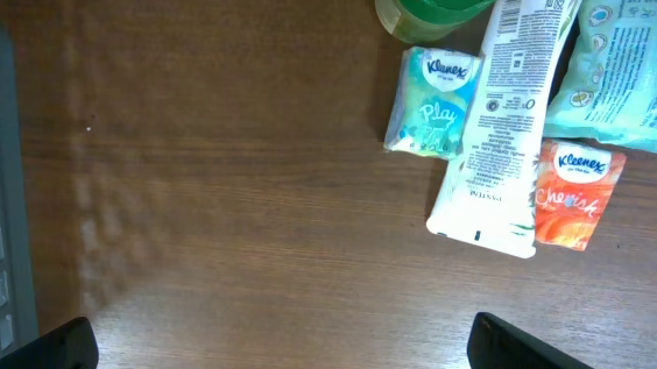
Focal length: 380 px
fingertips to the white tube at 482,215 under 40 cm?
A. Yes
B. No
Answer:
A. Yes
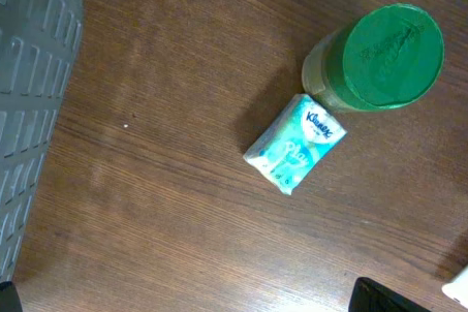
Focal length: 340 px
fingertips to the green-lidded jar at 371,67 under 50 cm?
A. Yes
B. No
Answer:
A. Yes
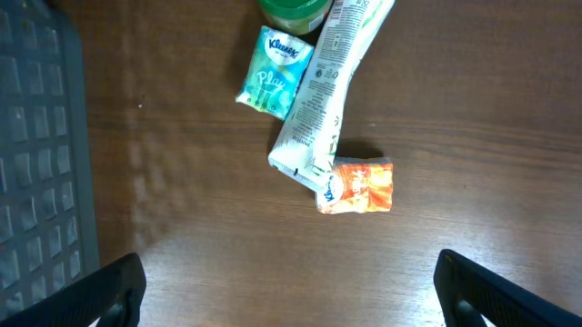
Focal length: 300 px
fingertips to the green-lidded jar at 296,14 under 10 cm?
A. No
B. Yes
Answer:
A. No
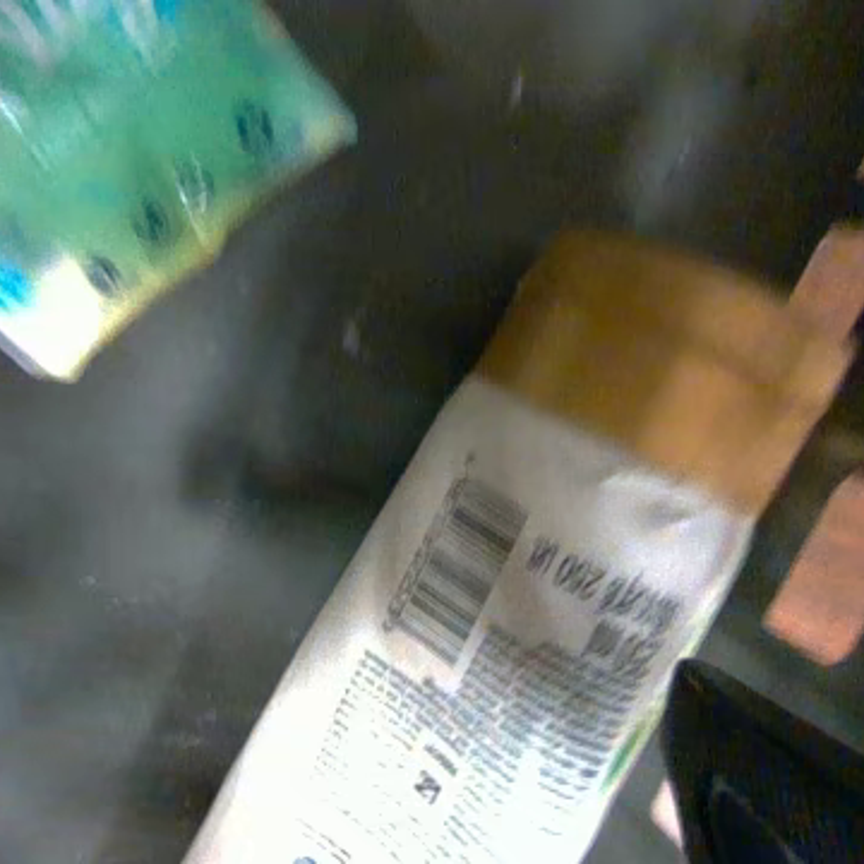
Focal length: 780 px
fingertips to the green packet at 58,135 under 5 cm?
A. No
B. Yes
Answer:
A. No
